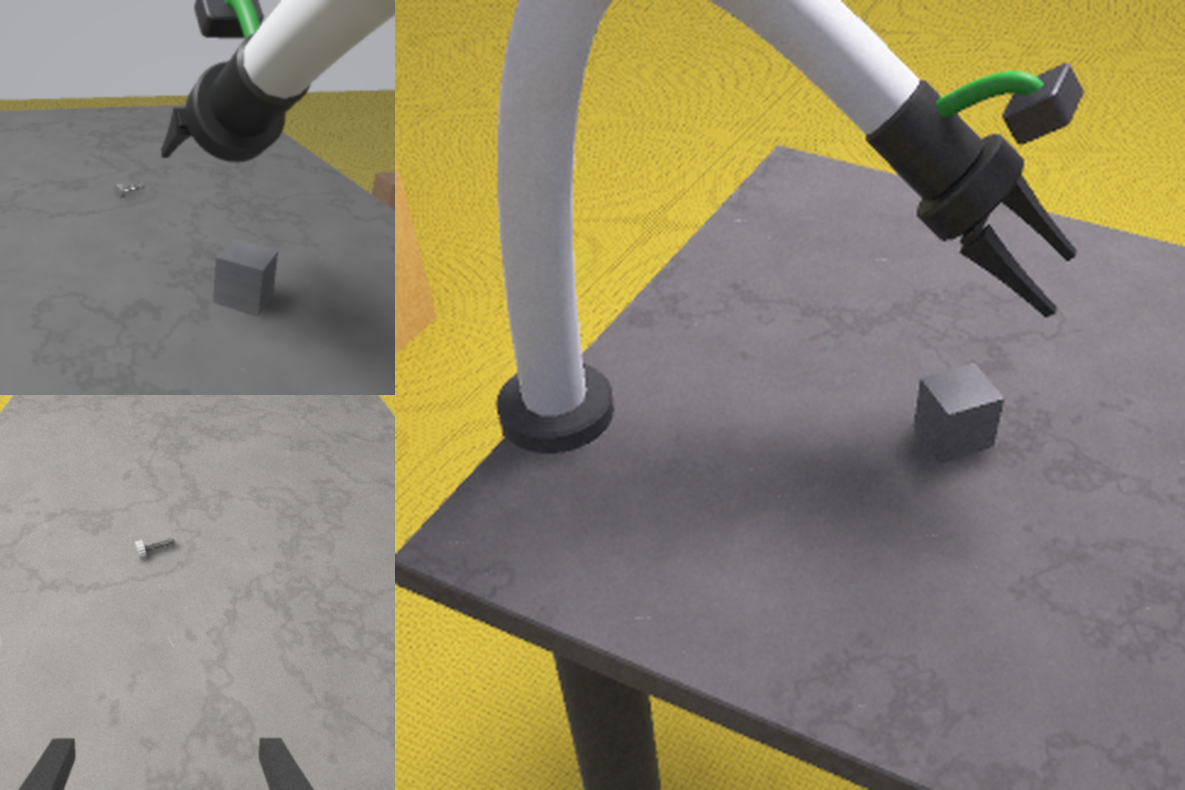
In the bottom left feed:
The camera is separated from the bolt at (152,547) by 35.3 cm.
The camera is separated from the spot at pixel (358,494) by 42.9 cm.
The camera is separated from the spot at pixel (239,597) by 32.9 cm.
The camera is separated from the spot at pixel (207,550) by 36.7 cm.
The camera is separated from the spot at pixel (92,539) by 37.5 cm.
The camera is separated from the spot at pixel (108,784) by 22.9 cm.
